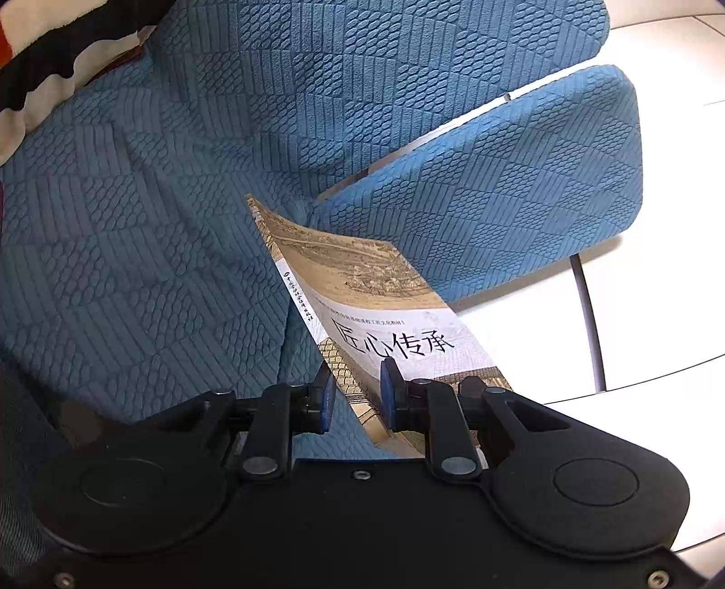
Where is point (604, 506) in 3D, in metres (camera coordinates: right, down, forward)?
(0.044, 0.039, 0.039)

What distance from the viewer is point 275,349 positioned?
35.4 centimetres

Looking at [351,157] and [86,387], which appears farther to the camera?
[351,157]

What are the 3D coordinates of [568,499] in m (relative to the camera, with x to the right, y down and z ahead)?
(0.037, 0.038, 0.044)

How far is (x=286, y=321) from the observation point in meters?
0.379

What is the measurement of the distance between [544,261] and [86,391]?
671mm

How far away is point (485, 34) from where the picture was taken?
33.4 cm

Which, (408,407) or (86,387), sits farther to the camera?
(86,387)

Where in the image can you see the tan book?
[376, 290]

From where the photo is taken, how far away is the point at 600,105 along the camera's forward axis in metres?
0.310

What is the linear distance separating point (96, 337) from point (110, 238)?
85mm

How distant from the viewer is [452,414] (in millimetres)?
82

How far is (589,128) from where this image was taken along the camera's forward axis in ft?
1.151

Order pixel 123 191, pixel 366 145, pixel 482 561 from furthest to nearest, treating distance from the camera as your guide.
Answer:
pixel 366 145
pixel 123 191
pixel 482 561

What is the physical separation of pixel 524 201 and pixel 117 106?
1.823 feet

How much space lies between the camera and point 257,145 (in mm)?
406

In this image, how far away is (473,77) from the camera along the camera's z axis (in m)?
0.381

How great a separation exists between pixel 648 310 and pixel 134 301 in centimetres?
83.9
